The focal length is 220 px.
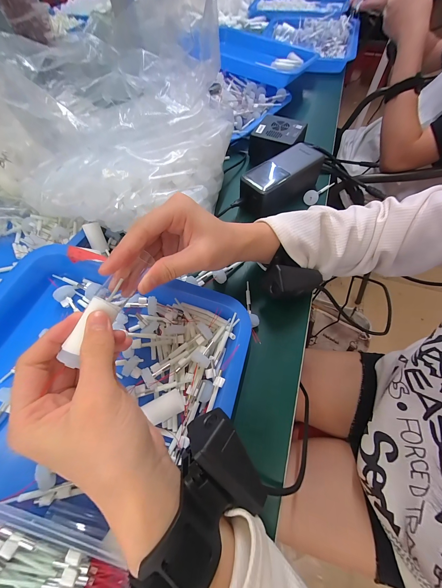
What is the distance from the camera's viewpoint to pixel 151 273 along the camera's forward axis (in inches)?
6.85

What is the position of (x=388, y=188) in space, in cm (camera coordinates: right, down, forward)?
(50.1, -31.7, 67.2)

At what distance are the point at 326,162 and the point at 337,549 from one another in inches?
22.98

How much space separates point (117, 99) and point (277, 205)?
300mm

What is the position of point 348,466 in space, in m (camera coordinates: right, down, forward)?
(0.211, 0.285, 0.371)

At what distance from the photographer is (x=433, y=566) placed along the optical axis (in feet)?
0.647

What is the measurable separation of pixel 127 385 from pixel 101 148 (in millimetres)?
278

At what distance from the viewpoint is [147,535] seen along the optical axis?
11.7cm

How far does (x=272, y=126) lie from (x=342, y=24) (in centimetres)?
65.7

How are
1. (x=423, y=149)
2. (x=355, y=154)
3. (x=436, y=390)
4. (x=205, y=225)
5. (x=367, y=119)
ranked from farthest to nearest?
(x=367, y=119) > (x=355, y=154) > (x=423, y=149) > (x=436, y=390) > (x=205, y=225)

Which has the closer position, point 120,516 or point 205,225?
point 120,516

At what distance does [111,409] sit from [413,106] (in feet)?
2.514

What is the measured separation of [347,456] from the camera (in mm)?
383

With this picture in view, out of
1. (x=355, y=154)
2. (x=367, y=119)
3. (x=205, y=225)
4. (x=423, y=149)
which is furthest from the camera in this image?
(x=367, y=119)

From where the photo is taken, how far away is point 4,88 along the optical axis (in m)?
0.243

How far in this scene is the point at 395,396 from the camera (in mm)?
286

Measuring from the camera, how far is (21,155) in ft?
0.996

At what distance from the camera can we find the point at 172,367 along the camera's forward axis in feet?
0.743

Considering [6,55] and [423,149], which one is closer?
[6,55]

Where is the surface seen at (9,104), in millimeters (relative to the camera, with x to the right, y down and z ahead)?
(-234, -211, 250)

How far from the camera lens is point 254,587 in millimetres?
116

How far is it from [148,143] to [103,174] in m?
0.067

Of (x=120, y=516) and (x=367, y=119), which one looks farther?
(x=367, y=119)
